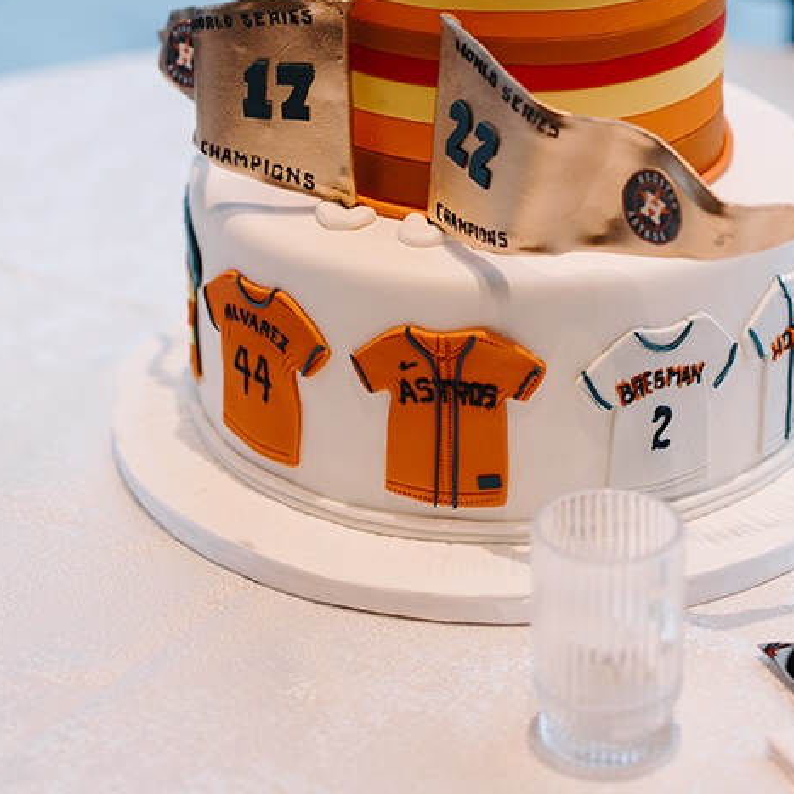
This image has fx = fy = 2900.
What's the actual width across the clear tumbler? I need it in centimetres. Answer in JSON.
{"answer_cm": 4.2}

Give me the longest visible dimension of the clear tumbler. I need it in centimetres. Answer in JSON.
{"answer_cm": 7.9}

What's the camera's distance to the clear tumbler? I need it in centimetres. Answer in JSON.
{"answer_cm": 81.2}

